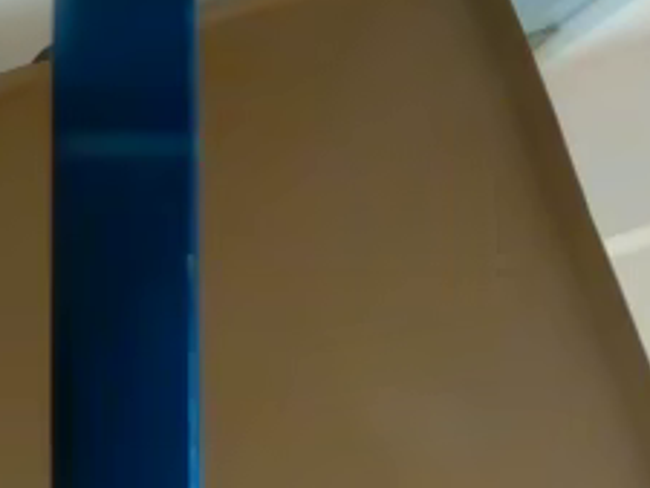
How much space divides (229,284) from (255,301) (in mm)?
32

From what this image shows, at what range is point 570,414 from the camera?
39.24 inches

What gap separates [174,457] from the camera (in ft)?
0.217

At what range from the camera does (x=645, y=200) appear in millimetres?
2355

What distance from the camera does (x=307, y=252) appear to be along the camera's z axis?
38.81 inches

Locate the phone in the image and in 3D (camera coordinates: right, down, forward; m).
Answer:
(125, 272), at (-0.014, 0.002, 0.067)

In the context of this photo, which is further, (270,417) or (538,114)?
(538,114)

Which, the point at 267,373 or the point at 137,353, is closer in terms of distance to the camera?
the point at 137,353

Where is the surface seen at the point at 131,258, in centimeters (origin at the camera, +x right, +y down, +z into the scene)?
(-1.4, 0.1, 6.7)

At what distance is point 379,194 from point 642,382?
1.047 feet

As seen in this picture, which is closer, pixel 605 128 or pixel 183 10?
pixel 183 10

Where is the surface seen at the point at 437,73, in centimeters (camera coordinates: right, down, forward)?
(11.2, -17.9, 104.0)

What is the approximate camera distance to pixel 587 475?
0.989 m

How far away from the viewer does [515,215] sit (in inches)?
40.37

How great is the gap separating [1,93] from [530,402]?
640 millimetres

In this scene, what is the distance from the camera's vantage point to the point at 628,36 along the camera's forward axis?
87.91 inches

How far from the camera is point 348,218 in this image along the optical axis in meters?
0.998

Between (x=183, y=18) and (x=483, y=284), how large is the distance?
95.4cm
